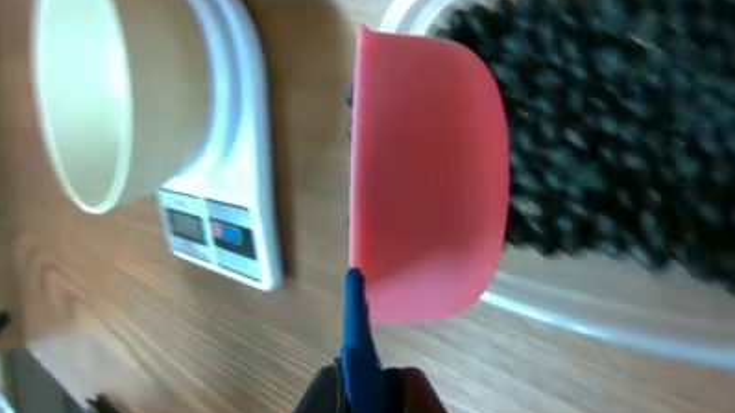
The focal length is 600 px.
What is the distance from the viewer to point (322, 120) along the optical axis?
0.370m

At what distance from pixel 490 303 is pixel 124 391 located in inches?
23.58

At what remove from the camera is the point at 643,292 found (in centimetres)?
21.1

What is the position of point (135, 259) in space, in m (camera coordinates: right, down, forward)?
(-0.245, 0.055, 0.638)

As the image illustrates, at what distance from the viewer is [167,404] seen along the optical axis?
64.4 centimetres

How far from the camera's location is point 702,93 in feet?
0.551

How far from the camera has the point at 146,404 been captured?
688mm

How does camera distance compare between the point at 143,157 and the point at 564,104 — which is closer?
the point at 564,104

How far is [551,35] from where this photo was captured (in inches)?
7.71

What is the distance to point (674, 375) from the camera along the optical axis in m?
0.236

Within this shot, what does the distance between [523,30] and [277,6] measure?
223 millimetres

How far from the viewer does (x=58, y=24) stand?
42.8 cm

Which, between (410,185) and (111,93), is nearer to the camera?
(410,185)

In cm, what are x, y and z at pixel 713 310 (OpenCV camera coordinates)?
(10.8, 3.2, 18.6)

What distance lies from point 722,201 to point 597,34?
63mm

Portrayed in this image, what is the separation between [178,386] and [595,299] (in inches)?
19.37

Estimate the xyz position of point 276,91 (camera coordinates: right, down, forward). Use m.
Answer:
(-0.061, -0.078, 0.399)

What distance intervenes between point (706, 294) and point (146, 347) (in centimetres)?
59.5

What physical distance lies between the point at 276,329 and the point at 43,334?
73.3 centimetres

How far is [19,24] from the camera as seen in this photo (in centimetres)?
82.3

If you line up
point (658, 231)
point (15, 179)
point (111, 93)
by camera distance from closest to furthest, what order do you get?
point (658, 231) → point (111, 93) → point (15, 179)

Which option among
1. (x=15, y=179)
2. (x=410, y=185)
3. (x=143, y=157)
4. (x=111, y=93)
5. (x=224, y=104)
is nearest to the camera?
(x=410, y=185)
